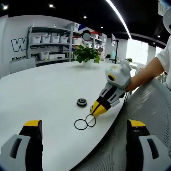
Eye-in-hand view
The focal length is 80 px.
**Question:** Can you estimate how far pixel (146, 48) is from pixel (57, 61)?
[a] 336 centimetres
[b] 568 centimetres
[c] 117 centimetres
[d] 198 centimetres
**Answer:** [b]

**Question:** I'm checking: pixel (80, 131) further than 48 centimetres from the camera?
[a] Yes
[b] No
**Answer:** [b]

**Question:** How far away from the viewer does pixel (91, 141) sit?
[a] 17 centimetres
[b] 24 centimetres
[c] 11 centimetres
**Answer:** [a]

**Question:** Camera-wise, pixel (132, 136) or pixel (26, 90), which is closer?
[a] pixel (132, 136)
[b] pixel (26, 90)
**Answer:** [a]

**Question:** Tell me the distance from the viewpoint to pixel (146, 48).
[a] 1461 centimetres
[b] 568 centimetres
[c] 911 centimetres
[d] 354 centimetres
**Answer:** [d]

